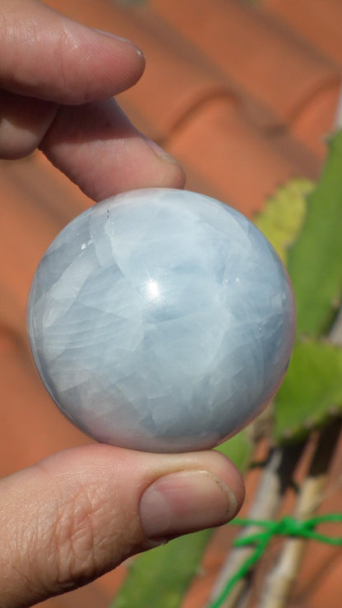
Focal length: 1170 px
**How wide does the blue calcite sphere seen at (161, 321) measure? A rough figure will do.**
Something like 2 inches.

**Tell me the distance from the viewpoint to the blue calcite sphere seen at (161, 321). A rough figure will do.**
Looks like 8 inches.

